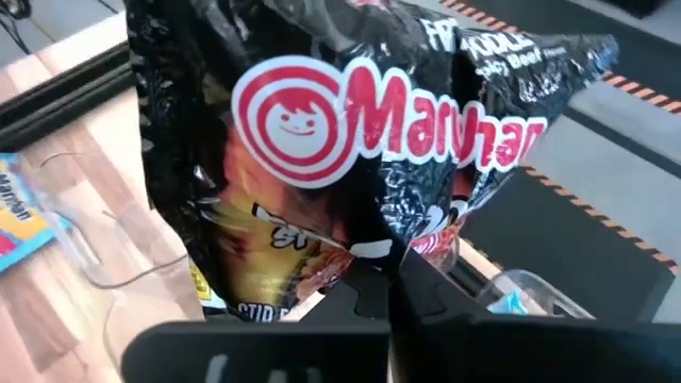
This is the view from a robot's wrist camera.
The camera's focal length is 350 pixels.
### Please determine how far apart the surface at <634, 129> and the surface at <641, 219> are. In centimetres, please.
approx. 46.6 centimetres

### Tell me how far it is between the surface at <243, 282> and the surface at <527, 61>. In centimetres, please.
approx. 10.8 centimetres

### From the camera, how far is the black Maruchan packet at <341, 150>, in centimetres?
approx. 7.7 centimetres

